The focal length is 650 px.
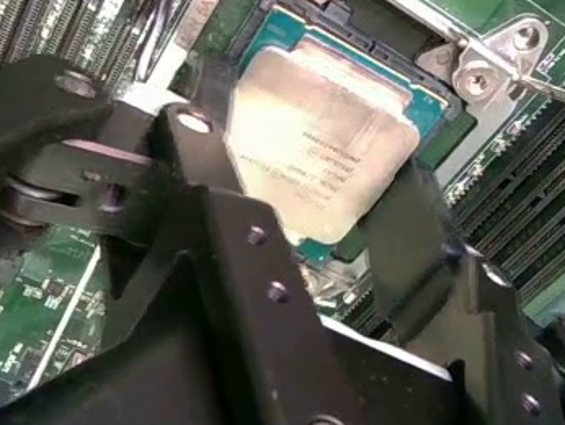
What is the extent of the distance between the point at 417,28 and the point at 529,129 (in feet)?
0.126

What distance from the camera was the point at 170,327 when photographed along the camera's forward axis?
76 mm

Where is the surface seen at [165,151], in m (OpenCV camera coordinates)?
(-0.019, -0.010, 0.103)

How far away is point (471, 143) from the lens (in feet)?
0.507

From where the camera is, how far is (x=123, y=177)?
0.100 metres

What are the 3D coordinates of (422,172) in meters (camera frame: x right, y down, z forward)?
(0.032, -0.009, 0.148)

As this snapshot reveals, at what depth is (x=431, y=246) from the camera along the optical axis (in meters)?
0.130

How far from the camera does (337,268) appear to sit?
17.6 cm

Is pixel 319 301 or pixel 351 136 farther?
pixel 319 301

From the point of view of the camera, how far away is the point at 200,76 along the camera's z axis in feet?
0.430

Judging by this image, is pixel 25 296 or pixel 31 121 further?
pixel 25 296

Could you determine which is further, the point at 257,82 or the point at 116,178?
the point at 257,82

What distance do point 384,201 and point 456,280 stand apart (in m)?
0.039

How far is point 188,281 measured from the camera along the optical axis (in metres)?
0.085

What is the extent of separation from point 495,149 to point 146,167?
0.091 m

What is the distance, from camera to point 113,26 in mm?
137

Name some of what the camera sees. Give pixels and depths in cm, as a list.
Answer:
- cpu (330, 136): 14.5 cm

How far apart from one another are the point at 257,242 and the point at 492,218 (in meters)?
0.100
